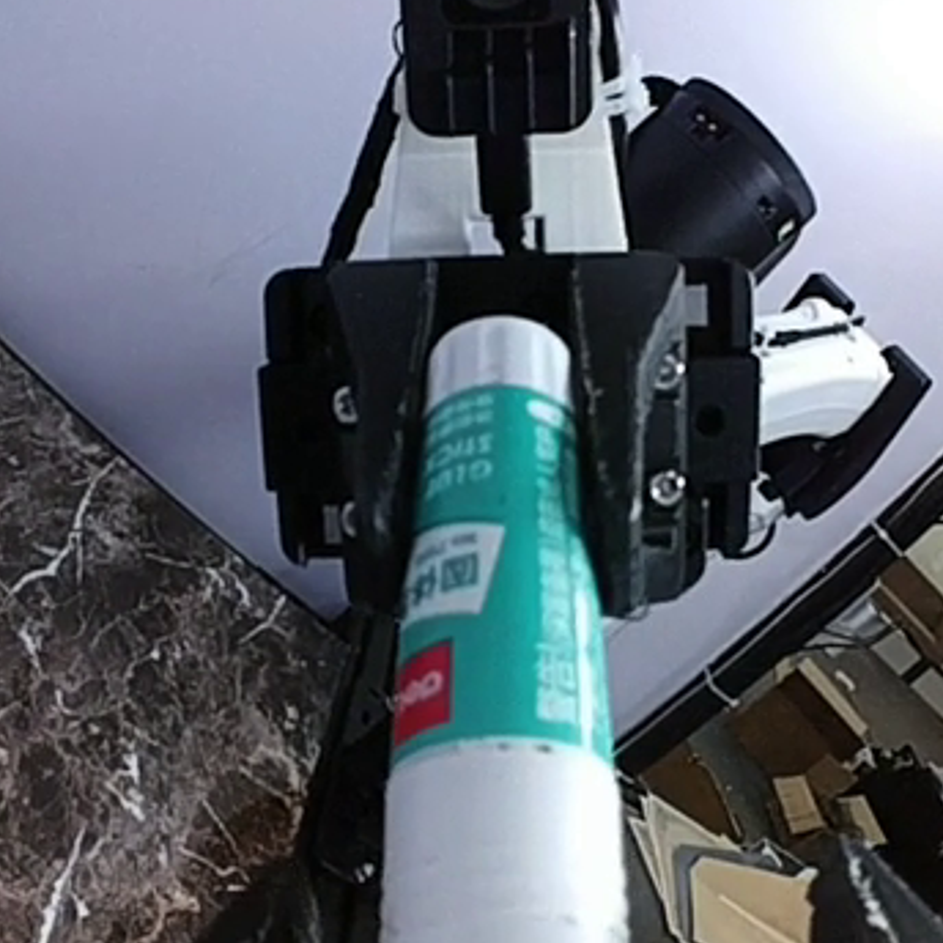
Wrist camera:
the teal-and-white glue stick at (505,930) sideways distance from gripper: left by 0.6 centimetres
the teal-and-white glue stick observed depth: 7.1 centimetres
